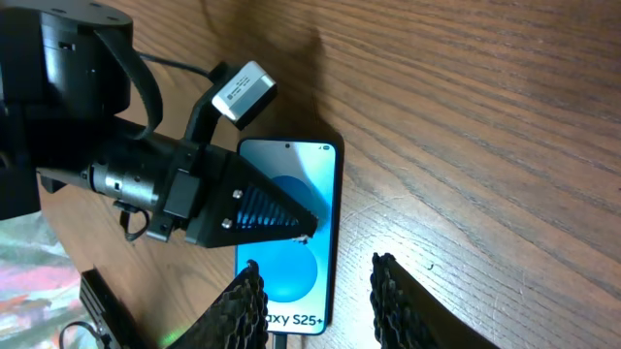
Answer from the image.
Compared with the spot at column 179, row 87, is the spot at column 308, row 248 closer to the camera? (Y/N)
Y
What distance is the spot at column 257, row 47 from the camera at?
That's 277 mm.
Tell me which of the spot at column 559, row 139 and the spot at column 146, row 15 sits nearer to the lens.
Pretty sure it's the spot at column 559, row 139.
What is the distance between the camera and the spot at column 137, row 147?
I'd estimate 211 mm.
